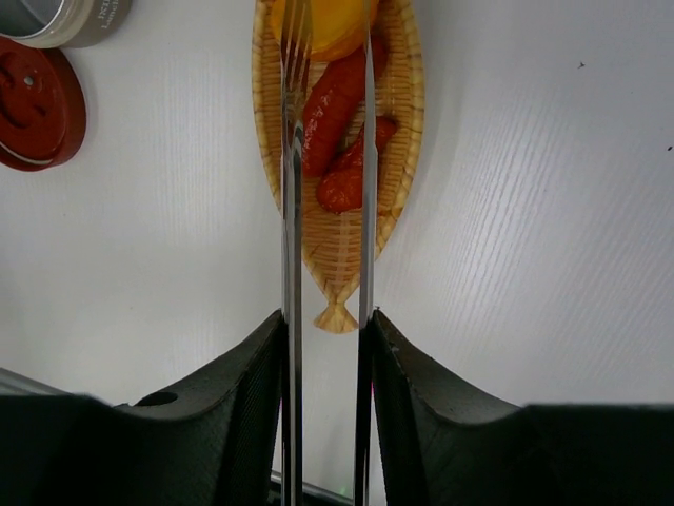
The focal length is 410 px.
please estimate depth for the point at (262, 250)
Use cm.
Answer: 34.0 cm
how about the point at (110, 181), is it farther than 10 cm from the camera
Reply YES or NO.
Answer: YES
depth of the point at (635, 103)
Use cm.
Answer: 23.7 cm
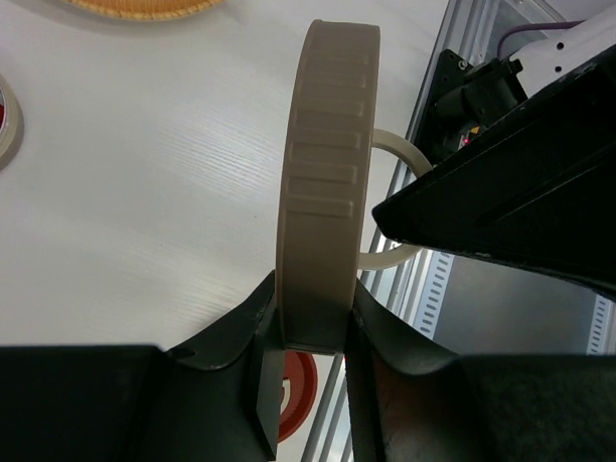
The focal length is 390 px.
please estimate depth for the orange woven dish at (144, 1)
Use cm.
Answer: 40.0 cm
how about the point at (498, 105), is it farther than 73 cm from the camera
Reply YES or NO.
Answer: NO
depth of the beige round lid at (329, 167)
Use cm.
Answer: 9.1 cm
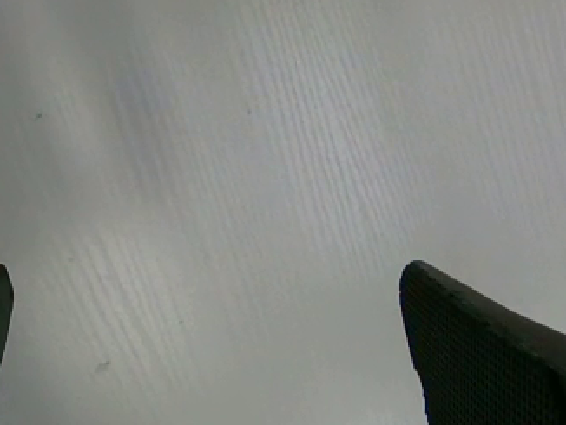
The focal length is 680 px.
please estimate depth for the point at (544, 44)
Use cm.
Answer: 33.7 cm
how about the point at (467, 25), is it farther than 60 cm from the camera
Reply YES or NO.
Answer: NO
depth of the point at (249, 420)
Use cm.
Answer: 31.0 cm
